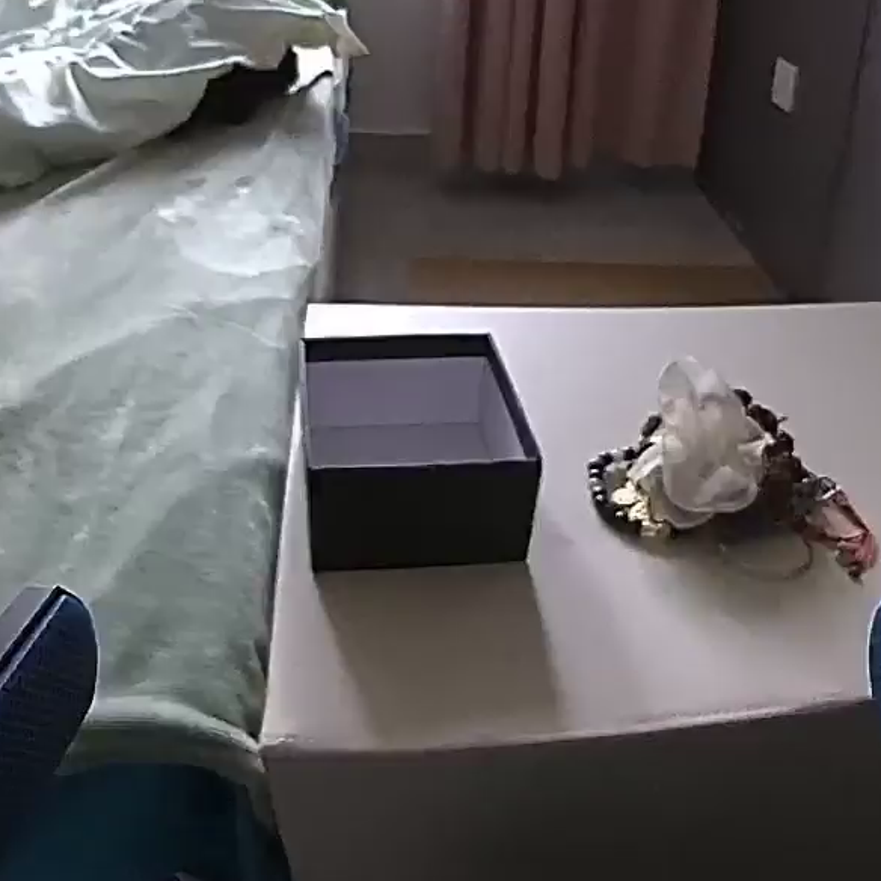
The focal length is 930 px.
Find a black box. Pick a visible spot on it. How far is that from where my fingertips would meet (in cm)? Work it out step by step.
Where the fingertips would meet: pixel (474, 560), depth ≈ 13.1 cm
Black box: pixel (432, 492), depth ≈ 39.7 cm
Forward = object depth - fingertip depth = 39.7 - 13.1 = 26.6 cm
Right of the fingertips ≈ -1.9 cm
Down from the fingertips ≈ 4.0 cm
Total distance = √(forward² + right² + down²) = √(26.6² + (-1.9)² + 4.0²) = 27.0 cm
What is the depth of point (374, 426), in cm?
46.2
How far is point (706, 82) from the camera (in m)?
2.003
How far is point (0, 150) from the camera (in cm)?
80.2
